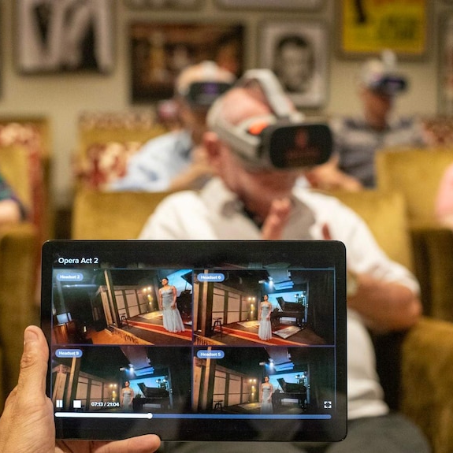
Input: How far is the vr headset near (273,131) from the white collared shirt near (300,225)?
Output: Around 0.24 metres, point to point.
